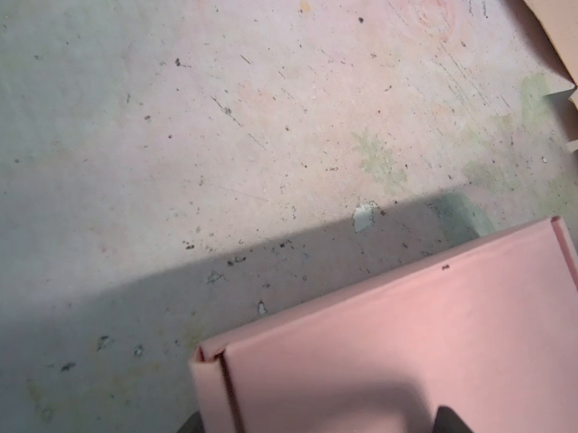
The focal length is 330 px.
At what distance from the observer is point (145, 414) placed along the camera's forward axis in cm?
11.1

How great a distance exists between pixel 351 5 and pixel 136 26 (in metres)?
0.111

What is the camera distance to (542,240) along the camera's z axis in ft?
0.416

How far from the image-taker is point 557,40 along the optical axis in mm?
239

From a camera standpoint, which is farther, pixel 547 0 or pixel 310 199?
pixel 547 0

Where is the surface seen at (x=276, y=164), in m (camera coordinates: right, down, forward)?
(-0.005, -0.021, 0.148)

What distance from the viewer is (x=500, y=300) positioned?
0.368 feet

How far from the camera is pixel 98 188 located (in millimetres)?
126

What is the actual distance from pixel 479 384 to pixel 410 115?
0.129 m

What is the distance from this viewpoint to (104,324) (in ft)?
0.378

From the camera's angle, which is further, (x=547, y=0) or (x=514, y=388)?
(x=547, y=0)

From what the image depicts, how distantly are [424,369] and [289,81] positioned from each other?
0.423 ft

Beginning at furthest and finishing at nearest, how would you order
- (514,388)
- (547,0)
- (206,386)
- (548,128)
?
(547,0) > (548,128) > (514,388) > (206,386)

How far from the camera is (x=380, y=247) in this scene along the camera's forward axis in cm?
15.2

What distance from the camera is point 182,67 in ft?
0.482

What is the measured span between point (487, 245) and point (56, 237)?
152mm

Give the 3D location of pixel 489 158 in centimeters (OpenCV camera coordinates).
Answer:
(12.1, -3.2, 18.9)

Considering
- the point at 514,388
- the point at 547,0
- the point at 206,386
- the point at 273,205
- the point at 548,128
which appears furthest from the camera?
the point at 547,0

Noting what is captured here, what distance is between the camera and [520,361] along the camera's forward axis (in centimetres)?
10.8

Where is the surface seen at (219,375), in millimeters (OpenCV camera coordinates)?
(-16, 36, 81)

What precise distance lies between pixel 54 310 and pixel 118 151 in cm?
5.5

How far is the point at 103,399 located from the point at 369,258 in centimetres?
11.0

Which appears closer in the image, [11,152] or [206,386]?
[206,386]
